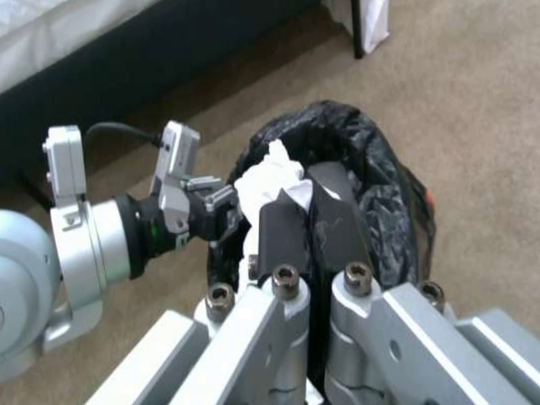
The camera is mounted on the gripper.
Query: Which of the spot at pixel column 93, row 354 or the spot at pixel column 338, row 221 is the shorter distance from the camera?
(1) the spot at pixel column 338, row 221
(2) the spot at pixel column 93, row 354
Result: 1
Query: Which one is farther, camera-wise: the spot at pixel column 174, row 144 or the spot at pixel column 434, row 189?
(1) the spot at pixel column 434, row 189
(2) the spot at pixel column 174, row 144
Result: 1
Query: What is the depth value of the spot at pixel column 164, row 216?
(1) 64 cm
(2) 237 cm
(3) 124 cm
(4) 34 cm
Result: 4
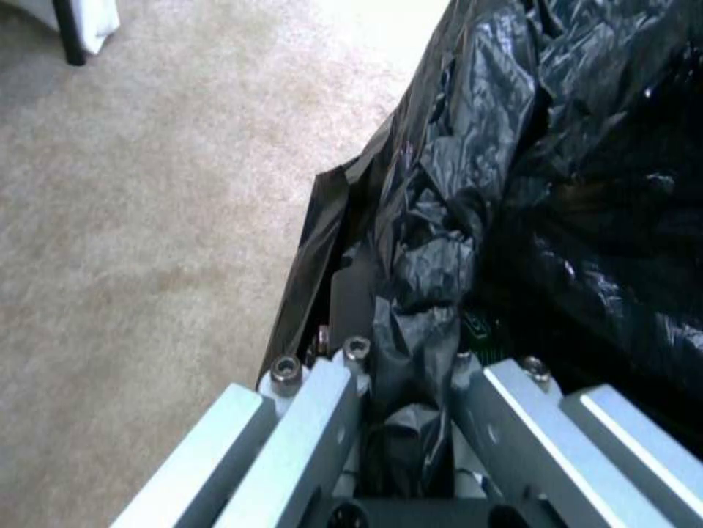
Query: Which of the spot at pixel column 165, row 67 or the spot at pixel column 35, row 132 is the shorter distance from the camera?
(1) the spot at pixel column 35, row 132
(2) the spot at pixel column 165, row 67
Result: 1
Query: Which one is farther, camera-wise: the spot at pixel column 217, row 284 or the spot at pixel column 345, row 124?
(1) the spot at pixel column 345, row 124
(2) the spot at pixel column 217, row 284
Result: 1
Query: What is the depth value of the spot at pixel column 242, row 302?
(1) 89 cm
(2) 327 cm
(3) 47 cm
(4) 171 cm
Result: 3
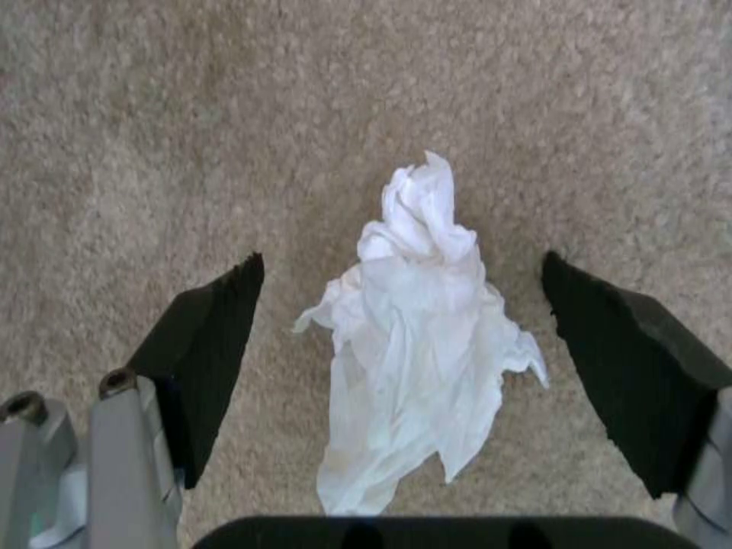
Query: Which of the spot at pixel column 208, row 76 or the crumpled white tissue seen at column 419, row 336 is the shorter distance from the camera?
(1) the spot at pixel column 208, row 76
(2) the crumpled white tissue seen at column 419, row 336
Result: 2
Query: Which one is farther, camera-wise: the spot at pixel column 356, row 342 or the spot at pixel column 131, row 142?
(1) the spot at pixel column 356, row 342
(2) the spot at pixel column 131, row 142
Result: 2
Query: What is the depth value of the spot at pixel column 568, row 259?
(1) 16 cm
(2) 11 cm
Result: 2
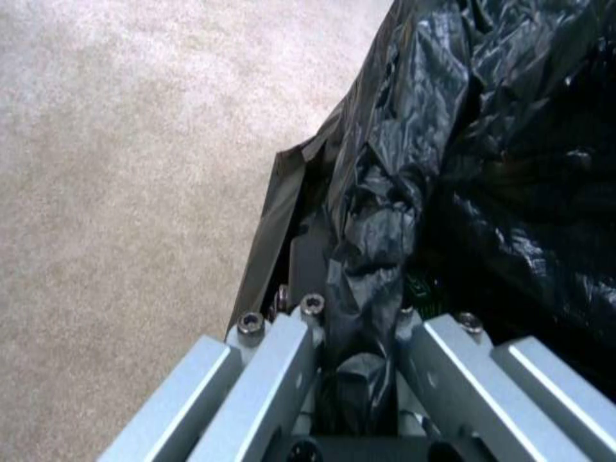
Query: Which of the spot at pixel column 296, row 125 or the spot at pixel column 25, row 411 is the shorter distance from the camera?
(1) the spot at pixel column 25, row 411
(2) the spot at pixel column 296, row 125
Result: 1
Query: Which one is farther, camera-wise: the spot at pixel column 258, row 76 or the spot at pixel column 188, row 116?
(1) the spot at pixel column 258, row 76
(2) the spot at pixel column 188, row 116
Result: 1
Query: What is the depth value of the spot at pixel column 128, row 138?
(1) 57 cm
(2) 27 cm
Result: 1
